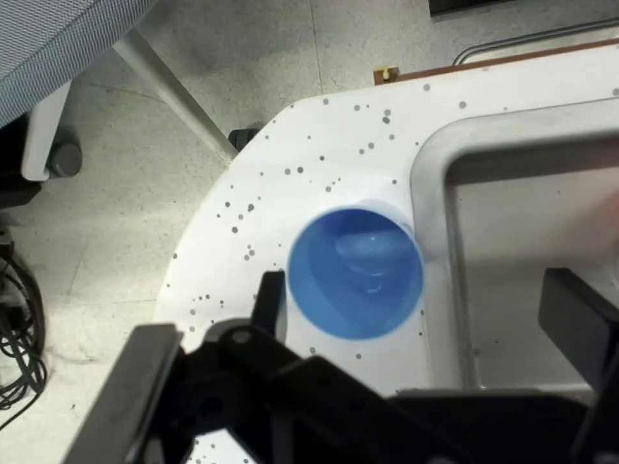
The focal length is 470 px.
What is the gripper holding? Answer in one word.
Nothing

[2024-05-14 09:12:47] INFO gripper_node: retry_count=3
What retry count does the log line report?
The log line reports a retry count of 3.

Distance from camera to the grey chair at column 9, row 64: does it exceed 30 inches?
No

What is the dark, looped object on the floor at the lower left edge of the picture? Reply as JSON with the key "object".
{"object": "black cables"}

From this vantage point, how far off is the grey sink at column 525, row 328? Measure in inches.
It's roughly 10.9 inches from the lens.

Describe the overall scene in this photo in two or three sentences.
A camera mounted on a black gripper looks down at a white, dark-speckled surface with a rounded edge, where a blue cup stands beside a metal-rimmed sink. Part of a grey seat and its pale metal legs can be seen at the upper left. Below the surface is a light-coloured floor, with black cables at the left edge.

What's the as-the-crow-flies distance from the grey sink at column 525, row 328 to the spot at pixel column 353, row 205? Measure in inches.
Roughly 5.4 inches in a straight line.

